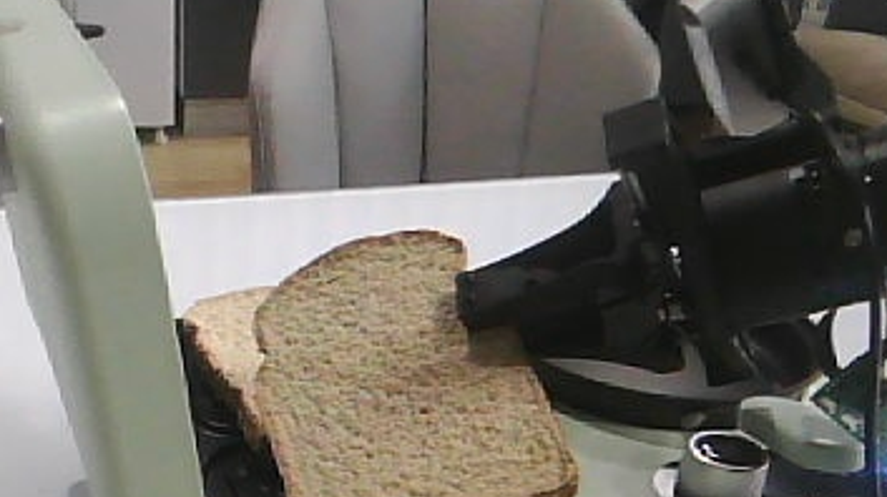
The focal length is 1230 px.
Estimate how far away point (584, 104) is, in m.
1.424
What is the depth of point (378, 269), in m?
0.488
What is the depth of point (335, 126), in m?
1.427
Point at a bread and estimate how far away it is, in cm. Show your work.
Position in the image: (415, 438)
Edge pixels: (267, 431), (522, 356)
Apparent size = sqrt((522 - 267)**2 + (431 - 356)**2) = 266 px
Physical size ~ 9.9 cm
Distance from the camera = focal length * physical size / apparent size = 1230 * 9.9 / 266 = 45.8 cm
